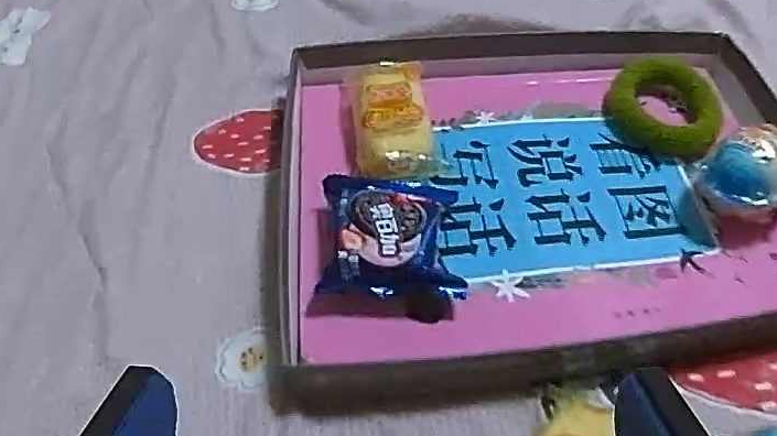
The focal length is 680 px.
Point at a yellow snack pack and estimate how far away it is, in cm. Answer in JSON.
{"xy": [397, 142], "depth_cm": 37.0}
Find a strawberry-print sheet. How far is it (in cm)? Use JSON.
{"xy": [29, 202], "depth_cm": 36.6}
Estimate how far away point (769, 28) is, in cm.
48.8
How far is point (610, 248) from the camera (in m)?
0.348
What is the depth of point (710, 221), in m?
0.358
